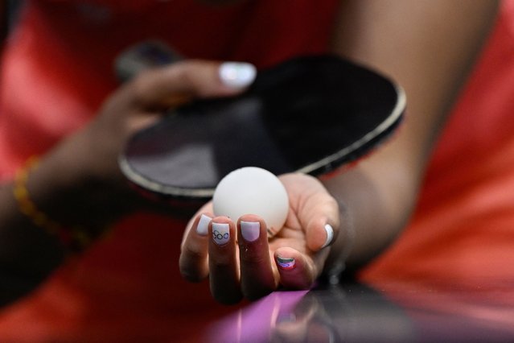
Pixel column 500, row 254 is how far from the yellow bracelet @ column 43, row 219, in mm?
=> 285 millimetres
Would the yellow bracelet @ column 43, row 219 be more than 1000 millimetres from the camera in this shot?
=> no
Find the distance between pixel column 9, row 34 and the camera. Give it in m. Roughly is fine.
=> 0.81 metres
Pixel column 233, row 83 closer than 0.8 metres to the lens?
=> yes
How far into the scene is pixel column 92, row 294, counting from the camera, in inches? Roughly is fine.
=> 29 inches
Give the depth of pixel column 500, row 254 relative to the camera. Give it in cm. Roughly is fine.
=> 64 centimetres
